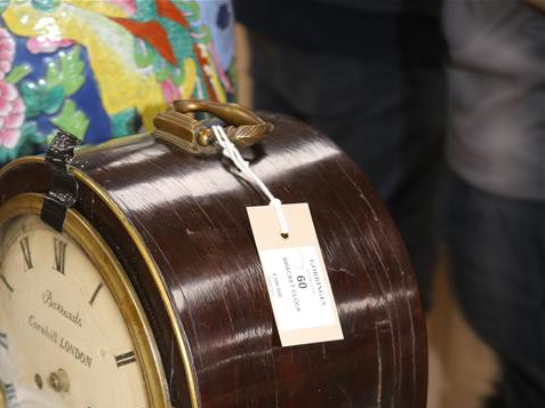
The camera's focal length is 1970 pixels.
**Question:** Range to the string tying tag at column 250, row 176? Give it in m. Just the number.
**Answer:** 1.017

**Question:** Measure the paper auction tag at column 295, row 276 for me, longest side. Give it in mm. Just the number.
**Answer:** 73

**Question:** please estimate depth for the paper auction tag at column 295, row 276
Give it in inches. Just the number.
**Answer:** 39.4

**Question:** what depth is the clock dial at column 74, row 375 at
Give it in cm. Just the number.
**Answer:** 106.4

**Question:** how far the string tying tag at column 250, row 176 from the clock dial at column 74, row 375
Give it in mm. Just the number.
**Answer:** 146

